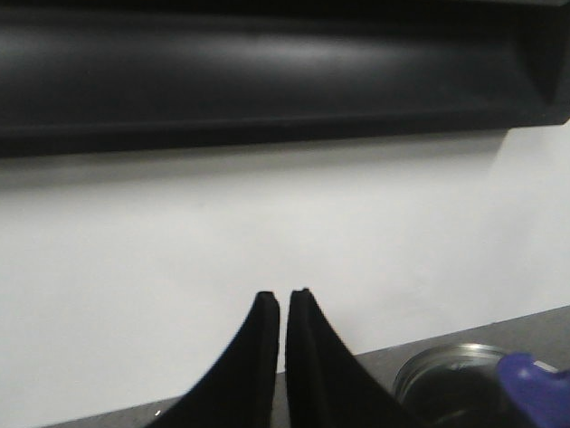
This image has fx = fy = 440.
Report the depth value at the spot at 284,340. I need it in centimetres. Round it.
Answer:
10
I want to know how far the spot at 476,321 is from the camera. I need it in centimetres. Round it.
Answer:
63
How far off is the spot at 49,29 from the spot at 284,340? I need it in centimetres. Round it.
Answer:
31
